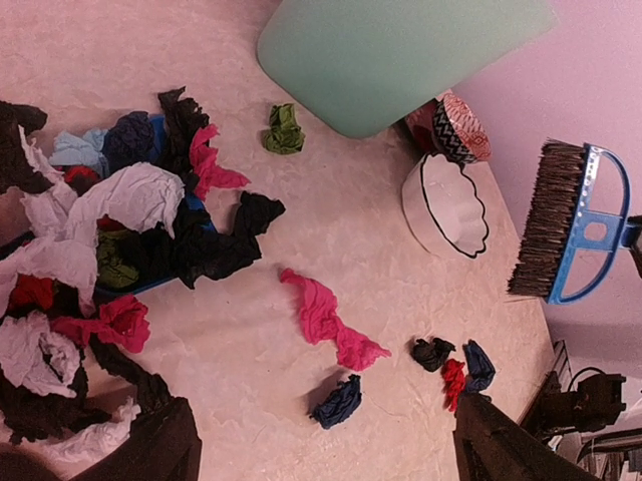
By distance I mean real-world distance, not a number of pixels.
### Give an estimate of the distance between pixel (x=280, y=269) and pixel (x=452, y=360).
22.6 cm

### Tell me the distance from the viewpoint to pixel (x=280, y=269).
29.0 cm

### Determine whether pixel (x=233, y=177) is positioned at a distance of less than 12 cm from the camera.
no

